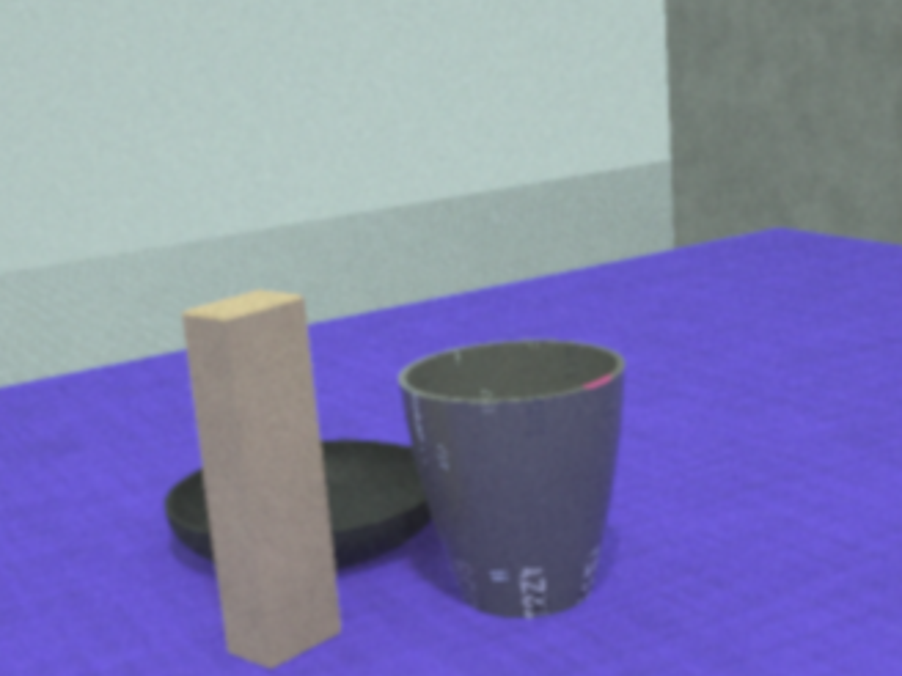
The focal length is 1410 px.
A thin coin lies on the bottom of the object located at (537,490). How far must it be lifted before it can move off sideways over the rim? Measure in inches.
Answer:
2.4in
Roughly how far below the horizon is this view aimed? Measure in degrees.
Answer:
14 deg
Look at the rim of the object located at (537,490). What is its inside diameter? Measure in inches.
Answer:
2.2in
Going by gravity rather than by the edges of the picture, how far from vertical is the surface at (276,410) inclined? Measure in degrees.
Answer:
0 deg
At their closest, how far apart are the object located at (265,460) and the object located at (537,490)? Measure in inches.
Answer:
0.9in
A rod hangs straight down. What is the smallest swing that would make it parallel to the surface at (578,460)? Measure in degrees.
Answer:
9 deg
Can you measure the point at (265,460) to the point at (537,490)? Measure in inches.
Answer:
2.7in
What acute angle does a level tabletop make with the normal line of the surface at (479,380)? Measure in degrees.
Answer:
6 deg
